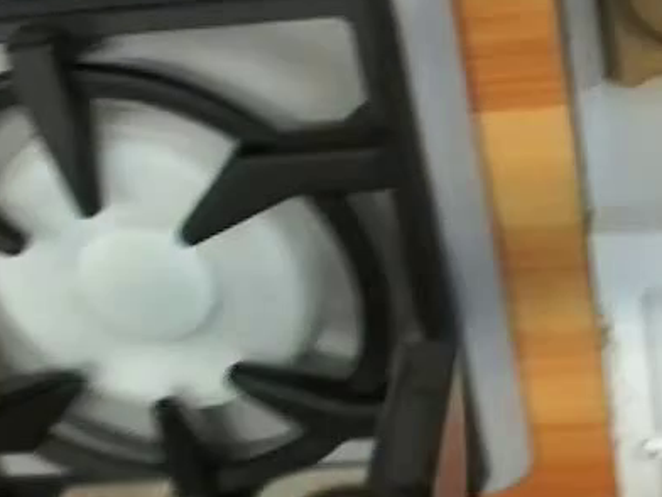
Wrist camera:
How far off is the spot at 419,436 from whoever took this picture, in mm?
Approximately 131 mm.
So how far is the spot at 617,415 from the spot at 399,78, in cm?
About 11.4 cm, straight-line.
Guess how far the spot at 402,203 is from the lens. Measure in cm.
Looks like 26.6 cm.
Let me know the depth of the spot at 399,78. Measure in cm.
Its depth is about 25.4 cm.
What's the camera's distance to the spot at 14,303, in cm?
I'd estimate 30.1 cm.
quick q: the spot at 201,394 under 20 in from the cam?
Yes
